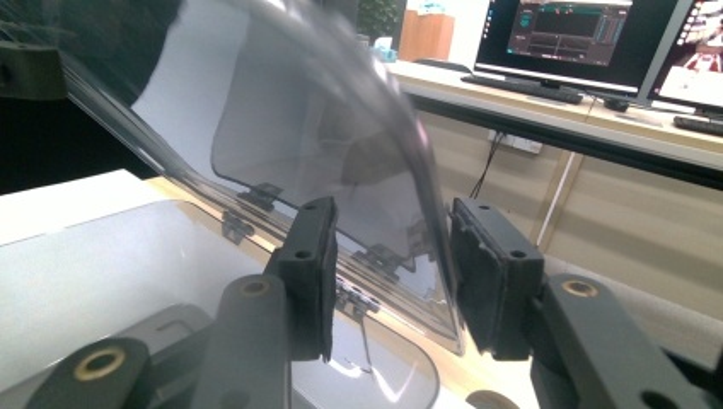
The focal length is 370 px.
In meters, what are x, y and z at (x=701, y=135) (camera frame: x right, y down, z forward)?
(0.960, -0.192, 1.036)

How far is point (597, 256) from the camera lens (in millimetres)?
1224

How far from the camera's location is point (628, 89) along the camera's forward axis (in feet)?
4.213

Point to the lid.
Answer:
[290, 109]

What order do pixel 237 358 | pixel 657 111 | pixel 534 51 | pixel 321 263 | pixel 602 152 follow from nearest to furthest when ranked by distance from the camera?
pixel 237 358 < pixel 321 263 < pixel 602 152 < pixel 657 111 < pixel 534 51

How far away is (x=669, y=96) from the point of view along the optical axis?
1.218m

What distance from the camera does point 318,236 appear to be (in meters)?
0.082

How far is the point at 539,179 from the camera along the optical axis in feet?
4.049

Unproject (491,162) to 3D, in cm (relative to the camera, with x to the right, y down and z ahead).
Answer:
(45.8, -14.3, 129.4)

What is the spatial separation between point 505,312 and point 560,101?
142.5 centimetres

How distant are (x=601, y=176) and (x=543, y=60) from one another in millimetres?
544

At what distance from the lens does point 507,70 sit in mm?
1504

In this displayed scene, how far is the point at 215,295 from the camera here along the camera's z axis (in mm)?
299

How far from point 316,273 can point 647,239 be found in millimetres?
1381

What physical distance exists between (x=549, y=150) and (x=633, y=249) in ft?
1.324

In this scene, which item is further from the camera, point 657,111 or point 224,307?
point 657,111

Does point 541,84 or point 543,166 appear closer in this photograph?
point 543,166

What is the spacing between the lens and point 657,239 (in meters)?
1.112
